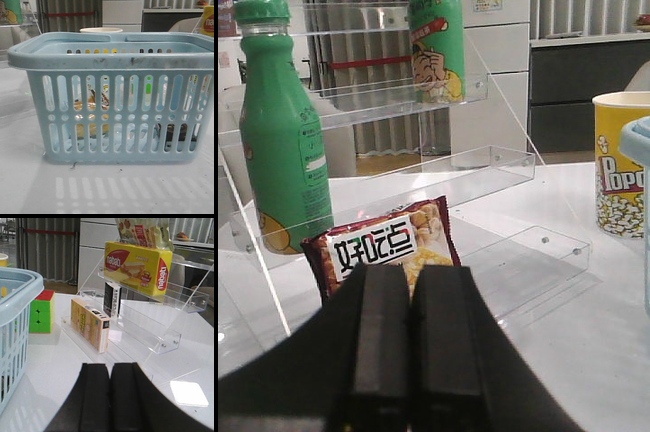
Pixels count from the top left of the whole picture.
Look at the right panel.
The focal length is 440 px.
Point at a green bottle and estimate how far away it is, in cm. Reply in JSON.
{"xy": [281, 143], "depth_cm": 35.4}
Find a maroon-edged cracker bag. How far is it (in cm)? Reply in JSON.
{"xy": [381, 244], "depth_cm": 37.4}
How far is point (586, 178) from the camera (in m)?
0.828
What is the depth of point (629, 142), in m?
0.348
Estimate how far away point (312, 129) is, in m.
0.367
